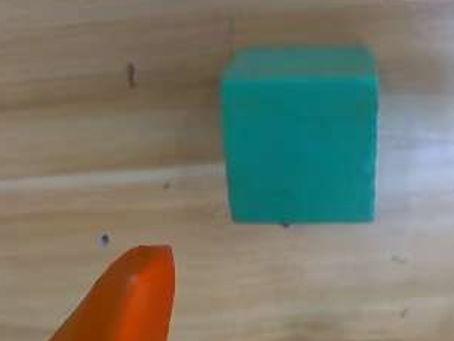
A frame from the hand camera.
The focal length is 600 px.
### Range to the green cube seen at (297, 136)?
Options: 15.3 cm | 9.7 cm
15.3 cm

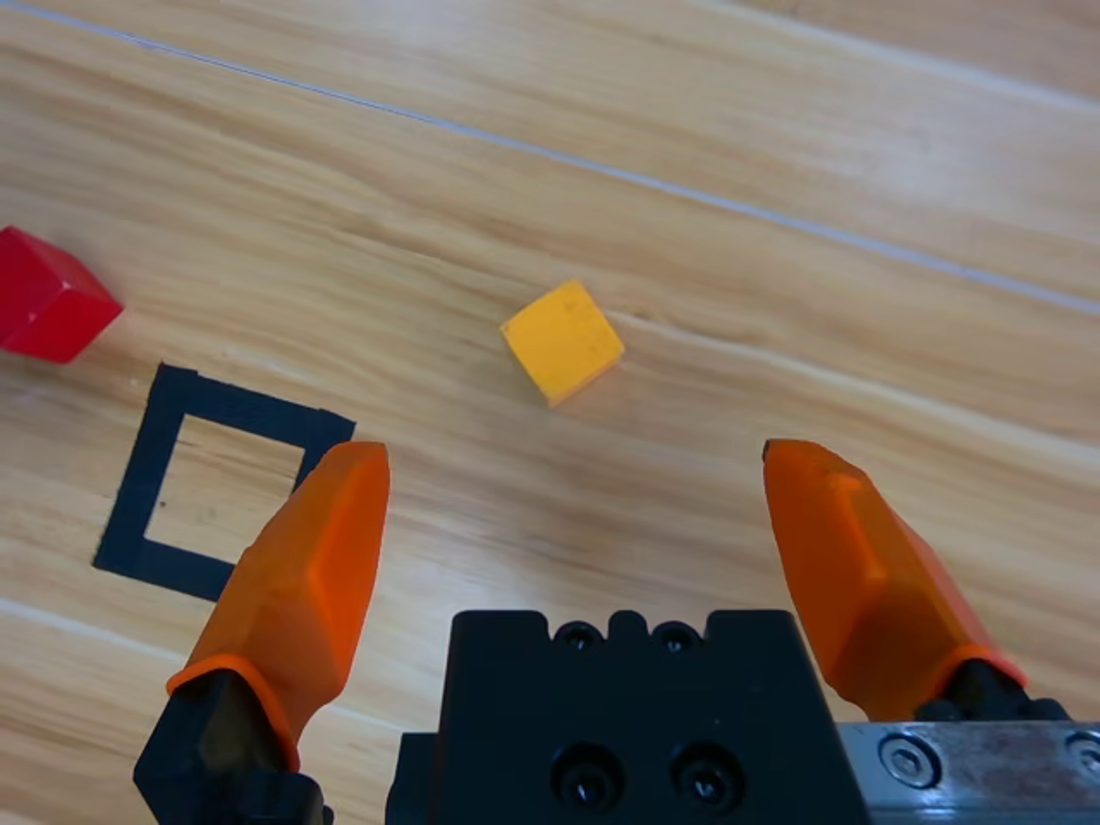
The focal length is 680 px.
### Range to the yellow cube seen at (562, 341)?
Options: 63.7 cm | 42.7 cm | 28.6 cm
28.6 cm

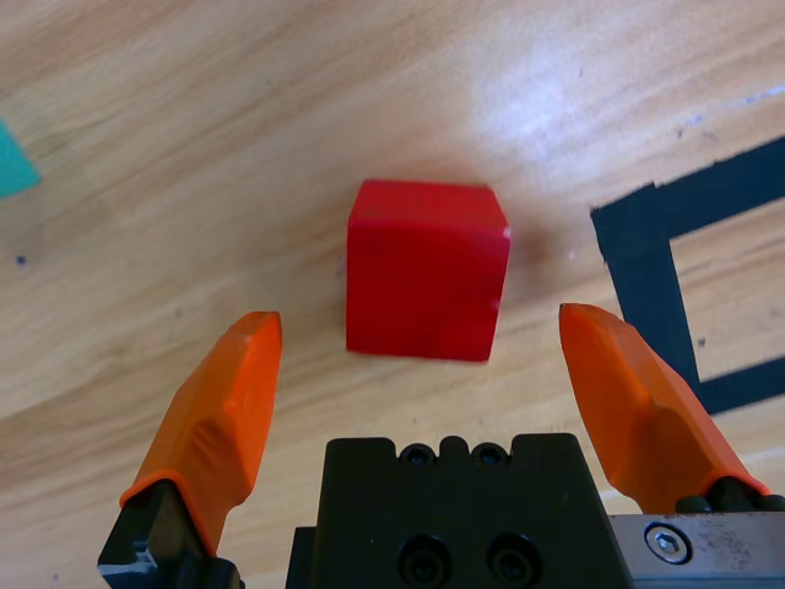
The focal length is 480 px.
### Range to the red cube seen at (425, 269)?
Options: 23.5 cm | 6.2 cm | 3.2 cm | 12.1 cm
12.1 cm

